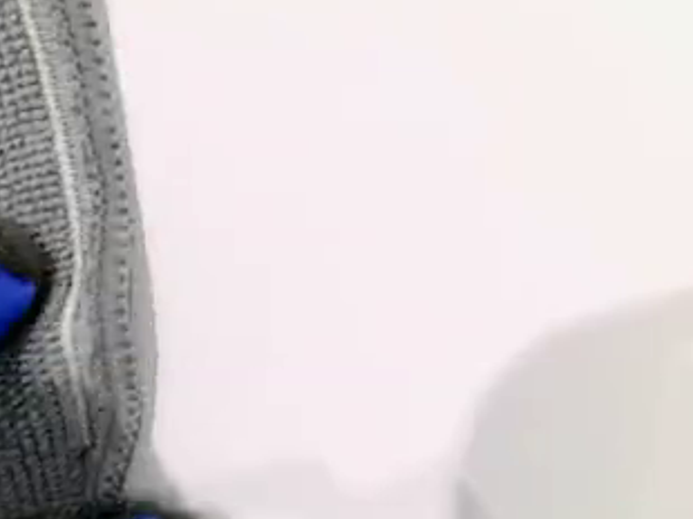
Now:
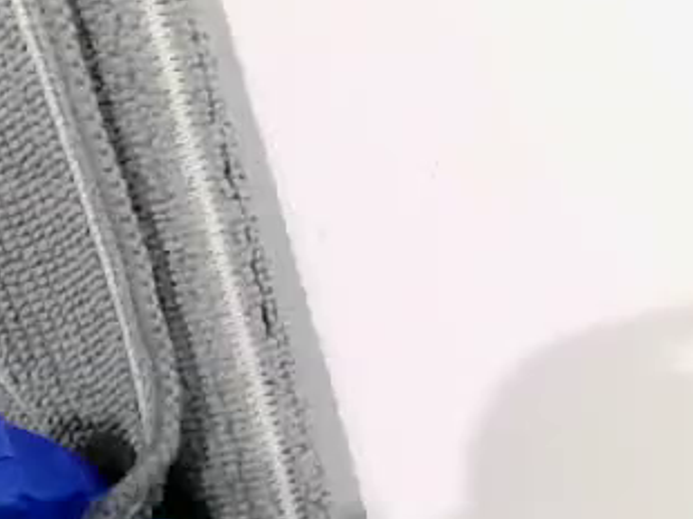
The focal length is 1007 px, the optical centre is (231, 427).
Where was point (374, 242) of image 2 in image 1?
[215, 9]
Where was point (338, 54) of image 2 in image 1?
out of view
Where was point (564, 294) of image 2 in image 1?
[426, 66]
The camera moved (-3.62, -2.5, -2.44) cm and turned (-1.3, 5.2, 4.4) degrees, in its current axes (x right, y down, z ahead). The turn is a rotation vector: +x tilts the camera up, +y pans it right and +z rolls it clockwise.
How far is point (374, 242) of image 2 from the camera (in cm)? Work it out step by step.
In image 1: (215, 9)
Lens distortion: small
With the camera's turn undone = (215, 9) rotated by (1.3, -5.2, -4.4) degrees = (89, -15)
Parallax in x = 89 − 374 = -285 px
Pixels from centre = 89 − 231 = -142 px
Depth = (focal length × move right − pixels from centre × move ahead) / parallax = (1007 × (-3.62) − (-142) × (-2.44)) / (-285) = (-3645.34 − 346.48) / (-285) = -3991.82 / (-285) = 14.0 cm
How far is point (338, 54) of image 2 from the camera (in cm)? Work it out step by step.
In image 1: out of view, so can't triangulate
Depth ≈ 13.9 cm
